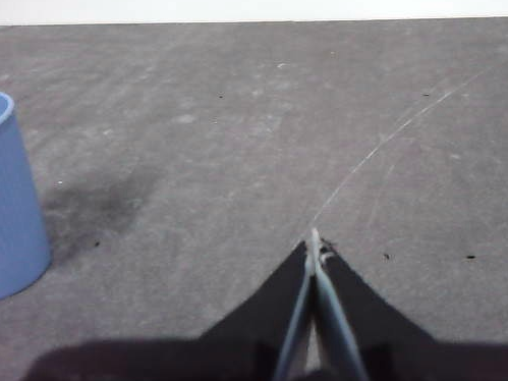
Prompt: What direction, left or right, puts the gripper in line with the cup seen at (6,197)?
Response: left

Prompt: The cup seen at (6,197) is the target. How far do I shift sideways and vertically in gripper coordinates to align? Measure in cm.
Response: left: 16.8 cm and down: 3.6 cm

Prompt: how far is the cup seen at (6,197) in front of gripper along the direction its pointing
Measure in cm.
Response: 11.4 cm

